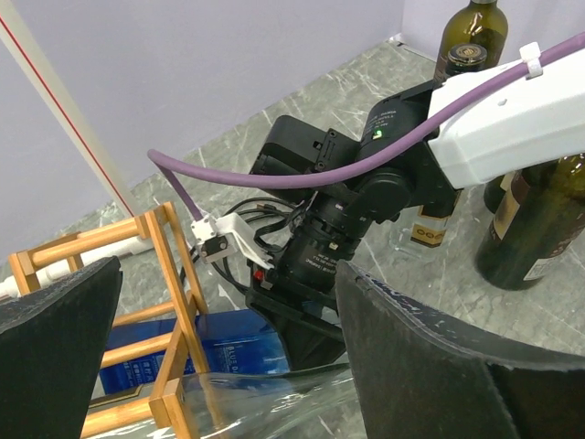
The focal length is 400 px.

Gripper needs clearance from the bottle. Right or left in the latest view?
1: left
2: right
1
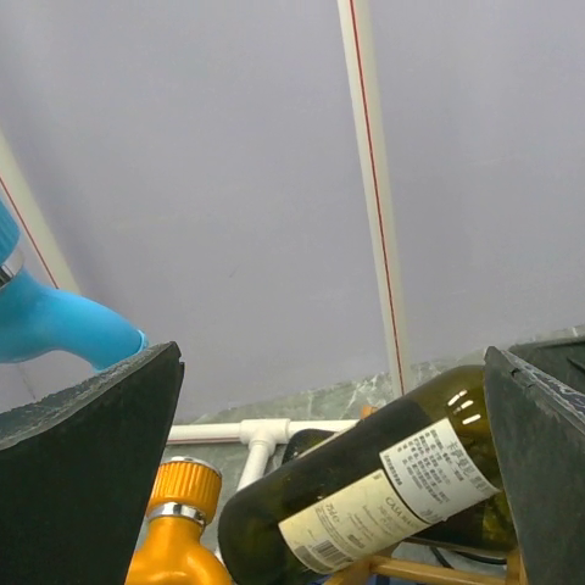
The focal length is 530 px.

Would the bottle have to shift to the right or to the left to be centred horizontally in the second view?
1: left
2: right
1
